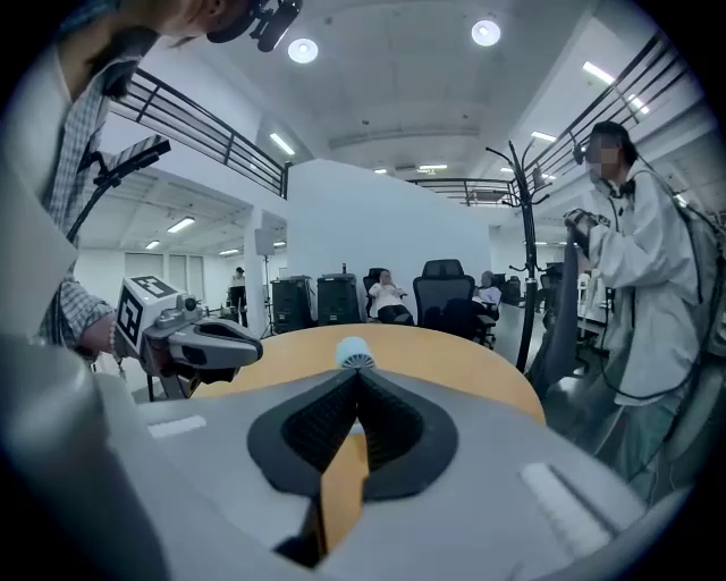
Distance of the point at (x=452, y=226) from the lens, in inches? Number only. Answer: 97.7
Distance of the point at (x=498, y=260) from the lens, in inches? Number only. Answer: 150.2
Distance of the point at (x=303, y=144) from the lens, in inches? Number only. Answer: 147.4
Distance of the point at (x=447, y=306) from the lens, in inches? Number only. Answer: 50.2
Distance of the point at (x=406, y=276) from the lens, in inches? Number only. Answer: 103.5
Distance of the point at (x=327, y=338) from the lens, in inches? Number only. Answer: 29.0
